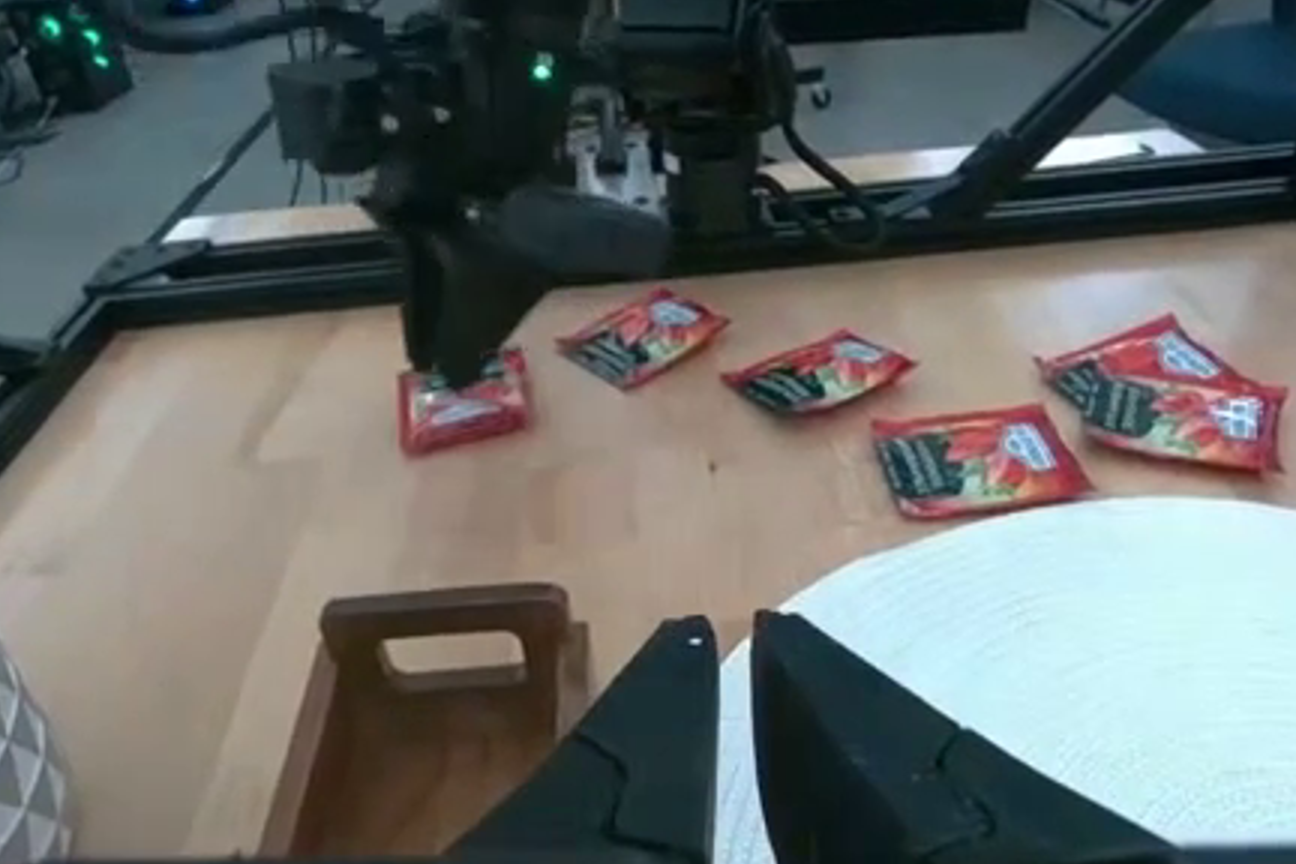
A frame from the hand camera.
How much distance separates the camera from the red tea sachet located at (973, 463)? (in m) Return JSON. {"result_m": 0.395}
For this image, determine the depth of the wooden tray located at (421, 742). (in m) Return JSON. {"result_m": 0.307}
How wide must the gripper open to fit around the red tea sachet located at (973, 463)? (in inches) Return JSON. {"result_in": 2.9}
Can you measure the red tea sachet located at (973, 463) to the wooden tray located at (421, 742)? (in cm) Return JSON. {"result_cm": 24.0}
